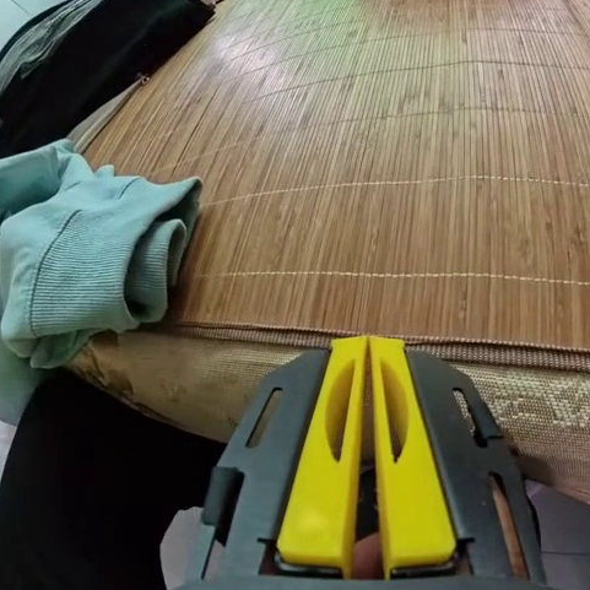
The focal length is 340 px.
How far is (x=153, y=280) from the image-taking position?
23.5 centimetres

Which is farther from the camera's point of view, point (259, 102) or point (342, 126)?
point (259, 102)

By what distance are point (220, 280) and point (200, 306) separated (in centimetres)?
2.4

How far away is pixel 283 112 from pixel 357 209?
5.84 inches

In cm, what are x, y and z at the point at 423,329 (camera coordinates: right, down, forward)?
(6.8, 1.7, 17.0)

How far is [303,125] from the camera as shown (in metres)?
0.280

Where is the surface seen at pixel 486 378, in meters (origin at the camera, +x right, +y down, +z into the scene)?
(0.093, 0.039, 0.145)

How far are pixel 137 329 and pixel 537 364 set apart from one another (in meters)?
0.299

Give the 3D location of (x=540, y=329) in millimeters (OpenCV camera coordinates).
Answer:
(121, 13, 140)

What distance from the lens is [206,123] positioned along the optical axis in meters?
0.363

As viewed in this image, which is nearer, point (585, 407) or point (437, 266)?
point (585, 407)

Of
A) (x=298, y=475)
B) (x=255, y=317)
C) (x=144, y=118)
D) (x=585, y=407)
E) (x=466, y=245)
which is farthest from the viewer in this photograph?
(x=144, y=118)

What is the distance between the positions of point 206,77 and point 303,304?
0.401m

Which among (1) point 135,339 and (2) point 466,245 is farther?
(1) point 135,339

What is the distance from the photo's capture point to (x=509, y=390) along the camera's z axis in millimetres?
139

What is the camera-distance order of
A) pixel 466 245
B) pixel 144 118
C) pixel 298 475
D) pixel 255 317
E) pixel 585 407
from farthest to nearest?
1. pixel 144 118
2. pixel 255 317
3. pixel 466 245
4. pixel 585 407
5. pixel 298 475

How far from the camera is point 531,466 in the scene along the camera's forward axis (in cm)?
13.8

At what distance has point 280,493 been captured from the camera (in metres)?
0.066

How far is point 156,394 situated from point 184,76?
0.466 m

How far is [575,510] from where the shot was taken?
0.429m

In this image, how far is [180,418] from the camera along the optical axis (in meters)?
0.293

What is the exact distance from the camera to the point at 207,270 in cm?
26.5

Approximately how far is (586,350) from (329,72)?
12.58 inches
